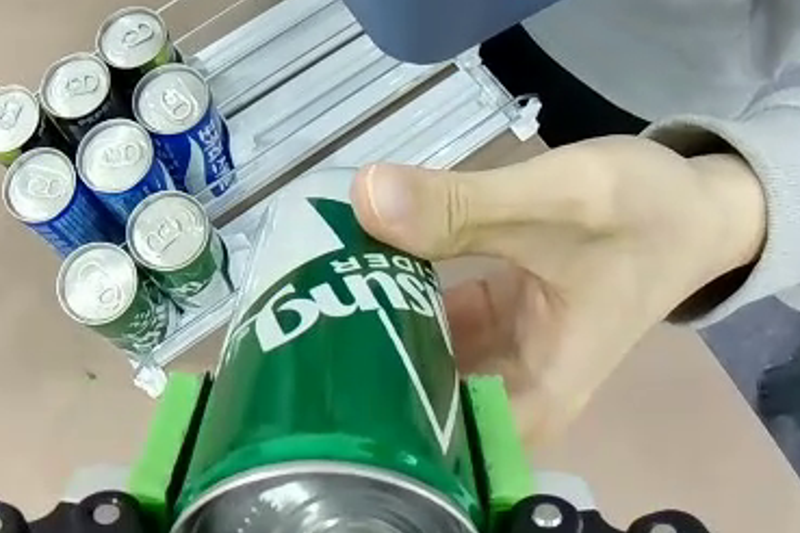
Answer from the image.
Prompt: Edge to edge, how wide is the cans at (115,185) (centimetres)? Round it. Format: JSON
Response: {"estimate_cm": 5}

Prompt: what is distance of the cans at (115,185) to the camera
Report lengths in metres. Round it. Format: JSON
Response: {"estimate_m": 0.48}

